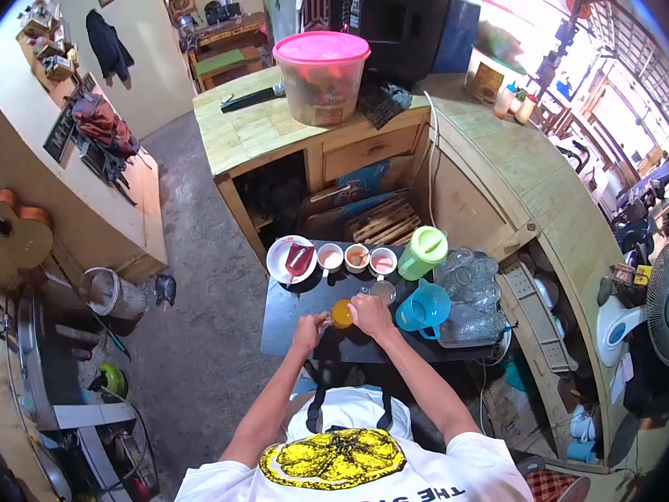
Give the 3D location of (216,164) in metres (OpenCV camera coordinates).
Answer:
(-0.329, -0.246, 0.644)

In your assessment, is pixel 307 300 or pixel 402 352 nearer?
pixel 402 352

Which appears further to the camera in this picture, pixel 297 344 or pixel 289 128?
pixel 289 128

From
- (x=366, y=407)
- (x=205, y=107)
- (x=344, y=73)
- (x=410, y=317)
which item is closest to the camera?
(x=366, y=407)

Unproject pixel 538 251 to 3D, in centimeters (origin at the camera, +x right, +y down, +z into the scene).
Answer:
(84.0, 0.2, 81.1)

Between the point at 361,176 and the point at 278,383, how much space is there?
2.651ft

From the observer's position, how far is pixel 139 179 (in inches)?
57.40

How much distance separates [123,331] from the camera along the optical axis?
4.091ft

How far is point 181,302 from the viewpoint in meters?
1.46

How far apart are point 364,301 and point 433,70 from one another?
103.4cm

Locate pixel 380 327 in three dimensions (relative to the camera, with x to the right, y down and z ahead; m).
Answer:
(0.102, 0.170, 0.549)

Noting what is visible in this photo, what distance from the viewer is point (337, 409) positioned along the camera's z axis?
452 millimetres

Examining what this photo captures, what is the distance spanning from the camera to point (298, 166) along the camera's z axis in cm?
81.6

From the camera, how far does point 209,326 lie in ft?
4.67

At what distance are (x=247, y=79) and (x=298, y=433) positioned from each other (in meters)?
1.18

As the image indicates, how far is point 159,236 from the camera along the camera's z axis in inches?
60.28

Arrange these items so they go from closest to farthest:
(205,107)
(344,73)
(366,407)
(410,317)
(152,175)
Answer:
(366,407)
(344,73)
(410,317)
(205,107)
(152,175)

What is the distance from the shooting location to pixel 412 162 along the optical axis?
3.460 ft

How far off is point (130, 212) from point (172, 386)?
1.12 meters

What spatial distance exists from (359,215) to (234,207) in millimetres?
502

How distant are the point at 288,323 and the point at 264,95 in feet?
2.56

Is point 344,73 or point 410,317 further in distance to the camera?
point 410,317

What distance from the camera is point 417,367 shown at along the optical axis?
1.506 ft
